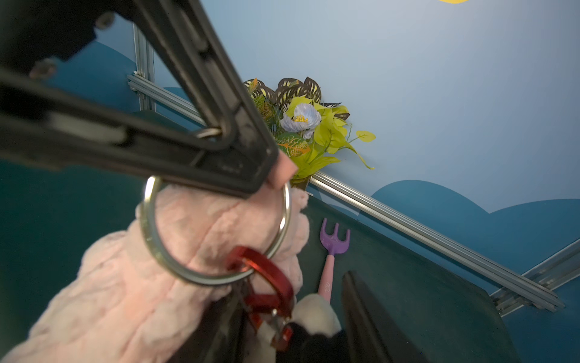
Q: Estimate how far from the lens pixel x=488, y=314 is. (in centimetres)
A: The camera is 50.4 cm from pixel x=488, y=314.
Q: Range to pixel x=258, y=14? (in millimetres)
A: The depth is 480 mm.
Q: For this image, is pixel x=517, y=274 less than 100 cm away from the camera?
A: yes
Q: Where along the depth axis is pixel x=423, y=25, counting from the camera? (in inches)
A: The camera is 15.3 in from pixel x=423, y=25.
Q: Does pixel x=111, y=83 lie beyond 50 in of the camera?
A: no
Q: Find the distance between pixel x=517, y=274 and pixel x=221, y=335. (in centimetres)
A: I'd say 75.0 cm.
